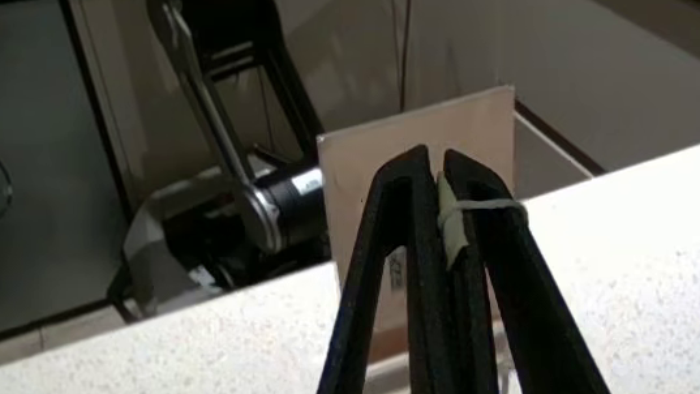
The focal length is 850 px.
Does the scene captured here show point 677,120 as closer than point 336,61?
Yes

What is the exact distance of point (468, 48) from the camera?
64.10 inches

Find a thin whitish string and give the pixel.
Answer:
[501,202]

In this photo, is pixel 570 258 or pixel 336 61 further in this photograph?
pixel 336 61

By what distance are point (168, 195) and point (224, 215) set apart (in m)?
0.168

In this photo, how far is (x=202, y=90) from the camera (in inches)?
52.47

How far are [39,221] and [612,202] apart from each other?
4.568 ft

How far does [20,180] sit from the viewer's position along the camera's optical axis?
166.1 cm

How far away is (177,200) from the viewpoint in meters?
1.696

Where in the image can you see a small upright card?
(437,138)

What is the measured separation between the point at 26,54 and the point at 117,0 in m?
0.197

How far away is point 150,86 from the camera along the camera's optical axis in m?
1.734

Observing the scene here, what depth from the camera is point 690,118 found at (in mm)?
1084

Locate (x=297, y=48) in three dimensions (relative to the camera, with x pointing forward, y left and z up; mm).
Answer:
(1757, 105, 302)

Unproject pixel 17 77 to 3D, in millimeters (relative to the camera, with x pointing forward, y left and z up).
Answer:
(1565, 606, 217)

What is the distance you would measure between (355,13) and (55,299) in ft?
2.891

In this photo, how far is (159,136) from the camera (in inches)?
70.60

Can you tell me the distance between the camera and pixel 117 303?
1.549 m

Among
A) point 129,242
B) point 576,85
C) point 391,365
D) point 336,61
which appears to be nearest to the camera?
point 391,365
